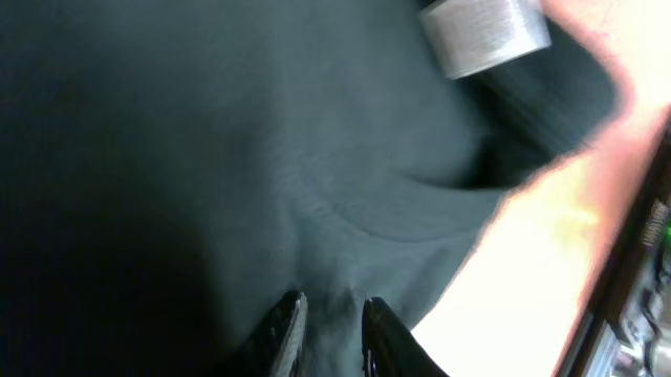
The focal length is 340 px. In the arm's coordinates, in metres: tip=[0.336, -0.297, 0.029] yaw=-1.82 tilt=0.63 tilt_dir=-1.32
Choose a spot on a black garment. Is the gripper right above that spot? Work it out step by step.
Black garment: pixel (253, 156)
Spot straight below the gripper: (285, 270)
Gap right in the image ≈ -0.012 m
Gap up in the image ≈ 0.041 m
Image right, in the arm's axes = (cos(yaw), sin(yaw)) = (cos(-1.82), sin(-1.82)) = (-0.247, -0.969)
Image up, in the arm's axes = (-sin(yaw), cos(yaw)) = (0.969, -0.247)
Move = gap right × image right + gap up × image up = -0.012 × (-0.247, -0.969) + 0.041 × (0.969, -0.247) = (0.043, 0.002) m
New position = tip + move = (0.336, -0.297) + (0.043, 0.002) = (0.379, -0.295) m
Distance to move = √(0.043² + 0.002²) = 0.043 m
Lined up (within 0.02 m)? 0.043 ≥ 0.02, so no
